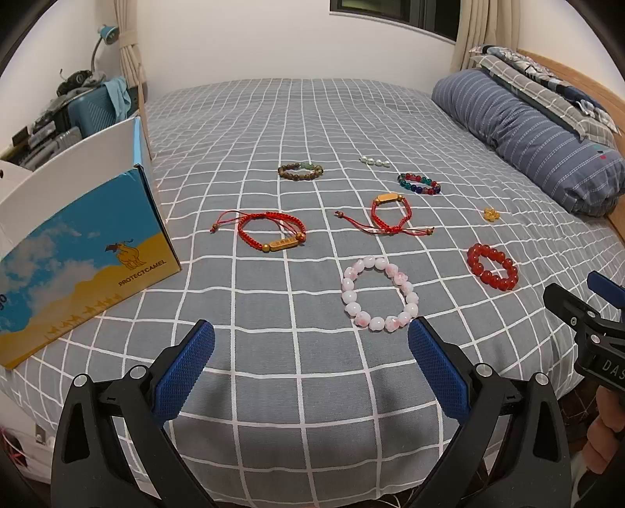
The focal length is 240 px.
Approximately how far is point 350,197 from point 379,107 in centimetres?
73.2

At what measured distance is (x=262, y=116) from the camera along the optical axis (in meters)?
0.619

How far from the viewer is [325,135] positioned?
1.617 feet

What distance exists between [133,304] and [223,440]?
14.9cm

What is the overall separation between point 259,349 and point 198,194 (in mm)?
232

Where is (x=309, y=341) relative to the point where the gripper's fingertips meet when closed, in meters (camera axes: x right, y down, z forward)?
(0.000, 0.029, 0.042)

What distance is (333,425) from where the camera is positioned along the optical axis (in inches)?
5.10

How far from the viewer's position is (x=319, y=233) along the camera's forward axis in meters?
0.252

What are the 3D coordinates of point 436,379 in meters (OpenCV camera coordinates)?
(0.049, 0.048, 0.075)

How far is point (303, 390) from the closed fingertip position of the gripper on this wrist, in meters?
0.058

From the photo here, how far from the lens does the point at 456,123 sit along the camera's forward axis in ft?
2.575

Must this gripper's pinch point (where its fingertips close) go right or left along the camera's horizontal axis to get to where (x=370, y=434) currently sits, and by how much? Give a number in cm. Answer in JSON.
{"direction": "right", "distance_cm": 4.0}

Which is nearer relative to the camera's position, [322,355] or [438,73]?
[322,355]

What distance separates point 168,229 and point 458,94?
3.601ft

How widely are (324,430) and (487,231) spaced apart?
0.316m

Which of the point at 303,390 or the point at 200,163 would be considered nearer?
the point at 303,390

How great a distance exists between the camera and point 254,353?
0.532 feet

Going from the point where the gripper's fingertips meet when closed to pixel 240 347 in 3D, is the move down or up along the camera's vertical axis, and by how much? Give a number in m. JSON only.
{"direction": "down", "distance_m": 0.033}

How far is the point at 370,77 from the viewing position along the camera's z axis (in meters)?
0.942

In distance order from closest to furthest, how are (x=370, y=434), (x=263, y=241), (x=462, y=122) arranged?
(x=370, y=434)
(x=263, y=241)
(x=462, y=122)

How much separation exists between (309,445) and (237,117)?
773mm

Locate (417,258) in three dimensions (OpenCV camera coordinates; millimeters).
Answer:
(110, 2, 230)

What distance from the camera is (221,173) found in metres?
0.338

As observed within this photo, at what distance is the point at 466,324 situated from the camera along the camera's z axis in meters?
0.176

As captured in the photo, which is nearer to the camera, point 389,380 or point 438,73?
point 389,380

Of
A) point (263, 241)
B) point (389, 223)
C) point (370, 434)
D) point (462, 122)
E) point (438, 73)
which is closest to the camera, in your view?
point (370, 434)

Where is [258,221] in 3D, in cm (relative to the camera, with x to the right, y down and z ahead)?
(-5.7, -3.9, 25.9)
